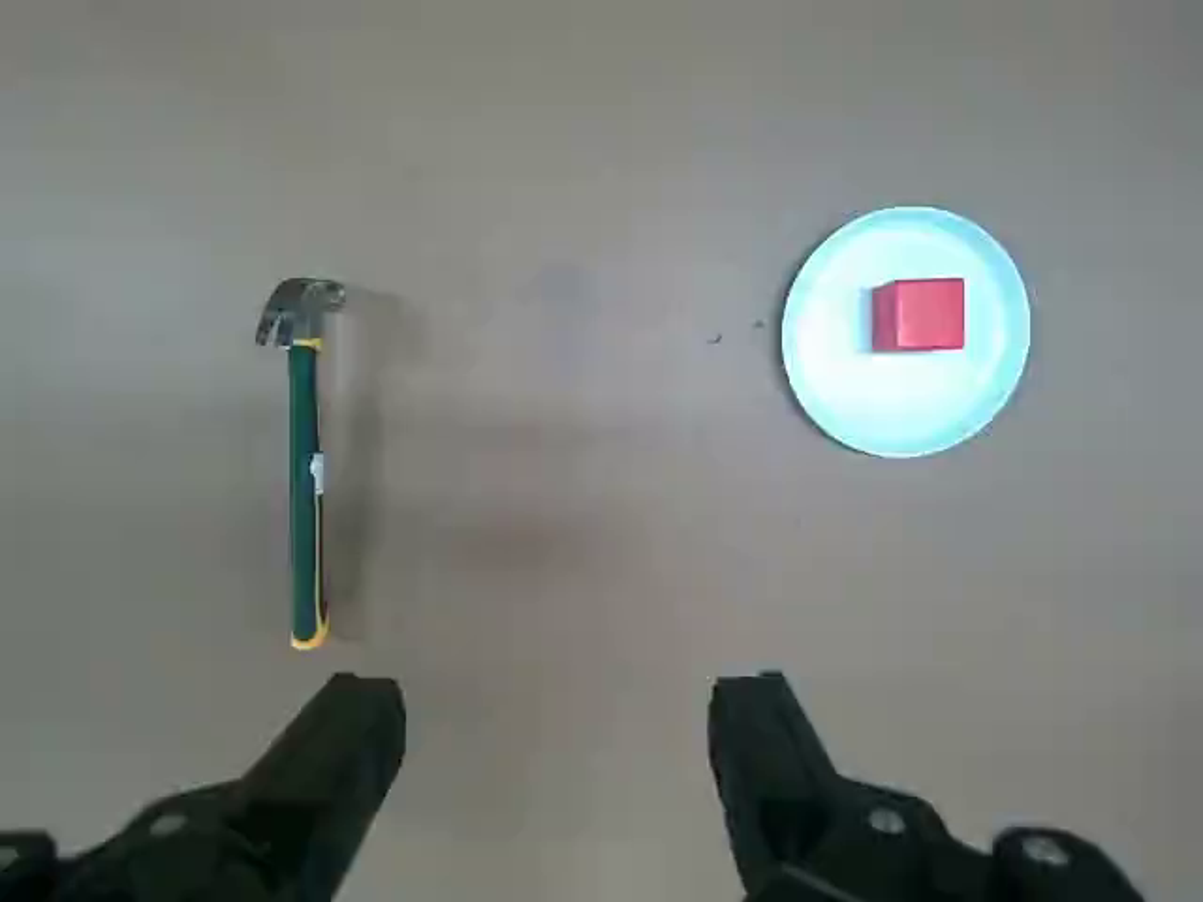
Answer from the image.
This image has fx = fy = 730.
Input: If the light-blue plate at <916, 403> were tagged 'small' and the red wooden cube at <916, 311> tagged 'large', would the tags be wrong?
Output: Yes
Input: When packing a bag, which of the red wooden cube at <916, 311> or the light-blue plate at <916, 403> is the less bulky item to fit in?
Output: The red wooden cube
Input: If this image were split down the middle into two tiles, which tile would lack the red wooden cube at <916, 311>, right or left?
Output: Left
